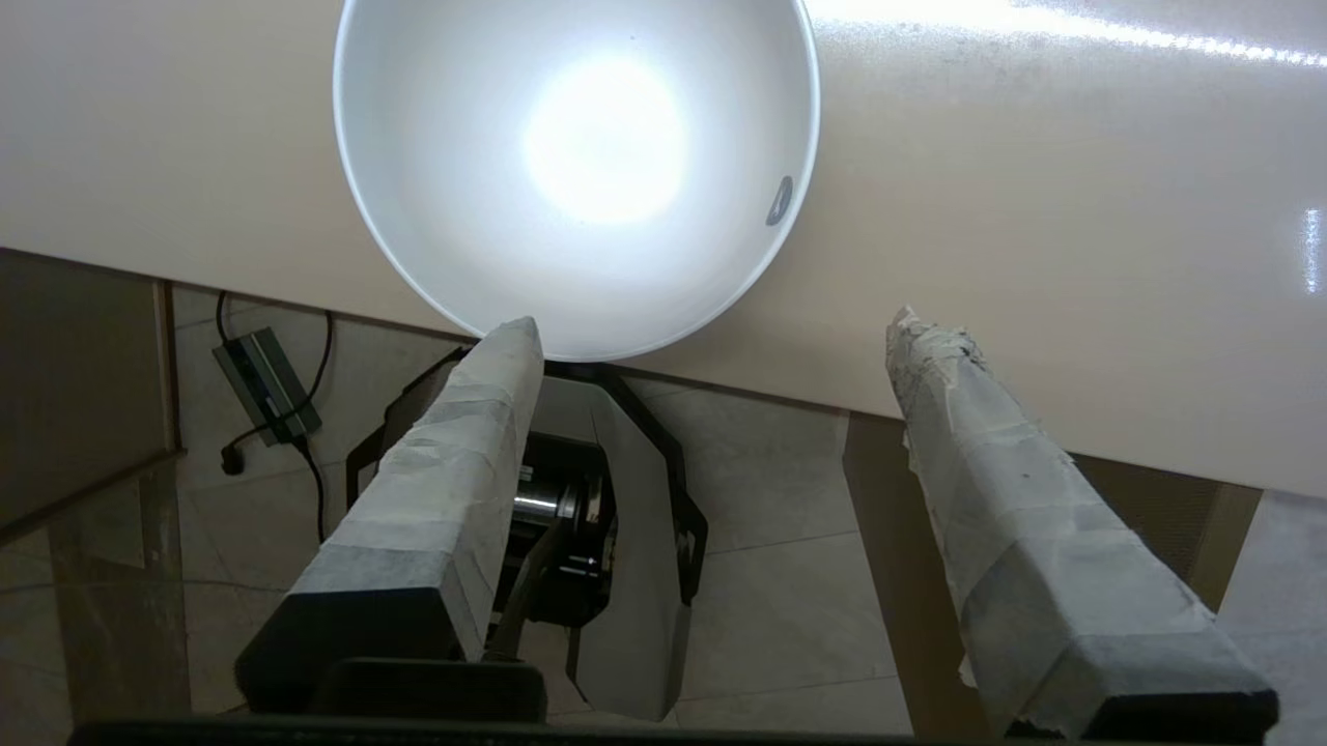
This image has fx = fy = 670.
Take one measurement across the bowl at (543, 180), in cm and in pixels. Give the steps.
Real span ≈ 11.0 cm
Opposite edges: (348, 180), (808, 180)
Span in the image = 808 - 348 = 460 px
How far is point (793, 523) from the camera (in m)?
1.258
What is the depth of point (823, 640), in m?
1.326
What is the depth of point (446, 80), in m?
0.174
